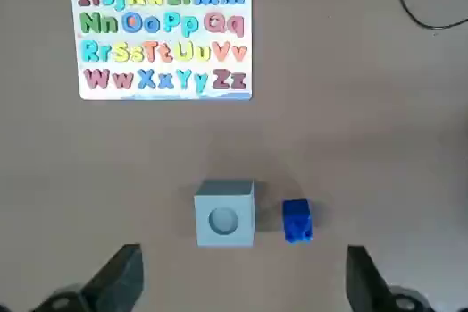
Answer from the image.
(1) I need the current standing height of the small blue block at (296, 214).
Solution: Around 8.4 cm
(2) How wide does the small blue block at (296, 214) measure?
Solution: Around 4.5 cm
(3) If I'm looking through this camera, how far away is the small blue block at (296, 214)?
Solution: Around 57.7 cm
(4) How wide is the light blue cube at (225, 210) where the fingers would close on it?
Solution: Around 9.4 cm
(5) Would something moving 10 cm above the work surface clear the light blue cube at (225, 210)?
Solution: Yes
